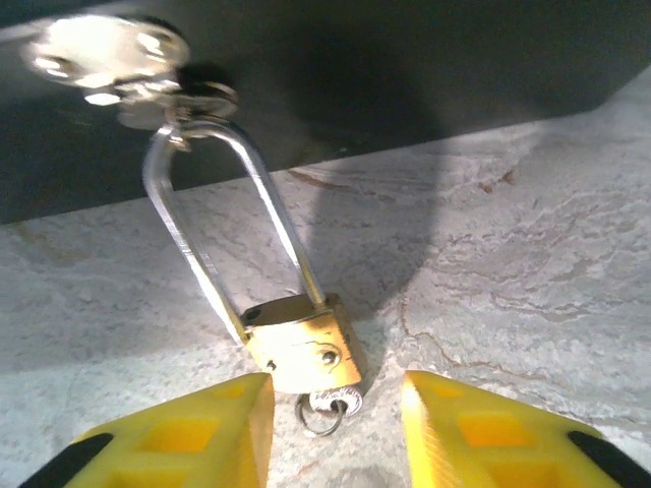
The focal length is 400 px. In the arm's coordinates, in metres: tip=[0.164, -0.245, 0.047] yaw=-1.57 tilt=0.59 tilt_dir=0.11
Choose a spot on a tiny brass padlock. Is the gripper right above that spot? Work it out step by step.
Tiny brass padlock: pixel (308, 348)
Spot straight below the gripper: (340, 380)
Offset right in the picture: about -0.008 m
Offset up in the picture: about 0.009 m
Picture right, in the arm's axes = (cos(yaw), sin(yaw)) = (cos(-1.57), sin(-1.57)) = (0.001, -1.000)
Picture up, in the arm's axes = (-sin(yaw), cos(yaw)) = (1.000, 0.001)
Move = offset right * picture right + offset up * picture up = -0.008 * (0.001, -1.000) + 0.009 * (1.000, 0.001) = (0.009, 0.008) m
Goal = tip + move = (0.164, -0.245) + (0.009, 0.008) = (0.173, -0.237) m
Distance to move = sqrt(0.009^2 + 0.008^2) = 0.012 m
Lined up (within 0.02 m)? 0.012 < 0.02, so yes
